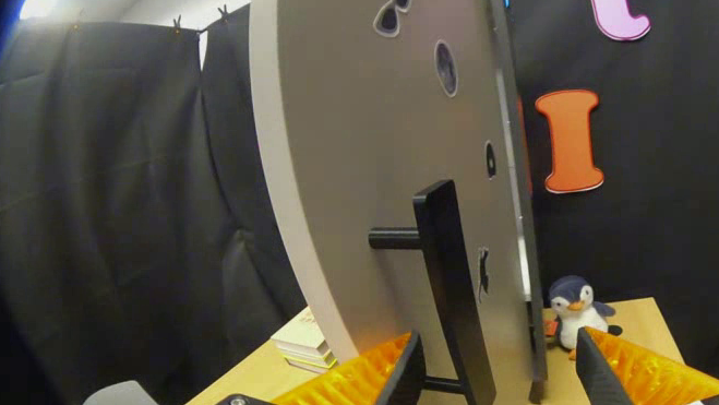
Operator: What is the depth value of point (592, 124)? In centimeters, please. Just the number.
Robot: 67.4
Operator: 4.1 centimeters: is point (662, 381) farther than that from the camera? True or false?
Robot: True
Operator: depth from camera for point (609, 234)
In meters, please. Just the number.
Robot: 0.708
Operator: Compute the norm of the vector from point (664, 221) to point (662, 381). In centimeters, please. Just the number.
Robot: 83.2
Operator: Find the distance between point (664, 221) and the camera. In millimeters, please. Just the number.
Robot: 618
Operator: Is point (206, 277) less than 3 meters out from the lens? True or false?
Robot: True
